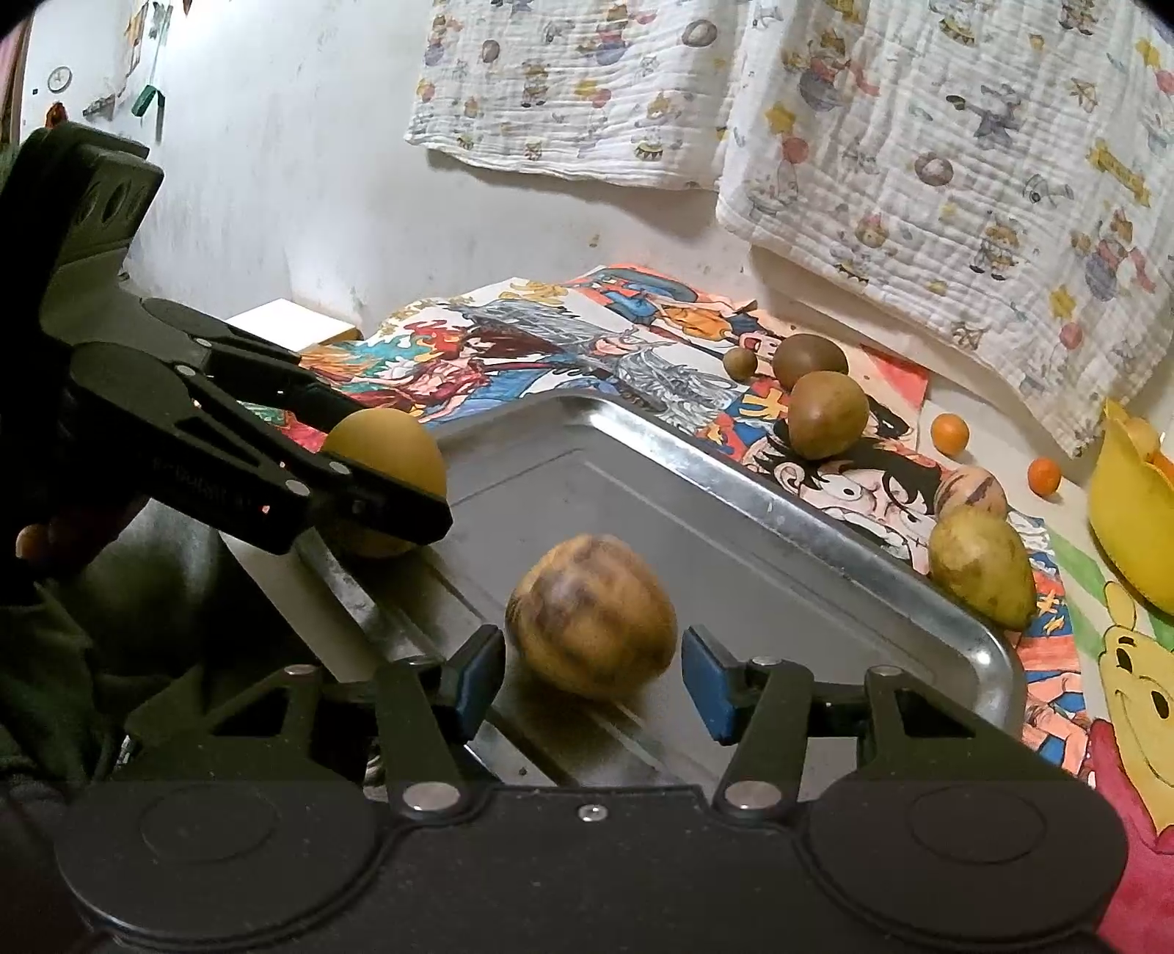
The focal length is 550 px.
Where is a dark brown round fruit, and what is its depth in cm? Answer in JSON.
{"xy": [800, 356], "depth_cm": 40.4}
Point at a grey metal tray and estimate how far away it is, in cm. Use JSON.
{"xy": [752, 564], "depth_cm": 25.3}
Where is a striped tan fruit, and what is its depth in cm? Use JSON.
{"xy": [588, 617], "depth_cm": 15.1}
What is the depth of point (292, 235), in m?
1.022
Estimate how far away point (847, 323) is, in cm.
48.9
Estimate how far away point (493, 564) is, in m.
0.230
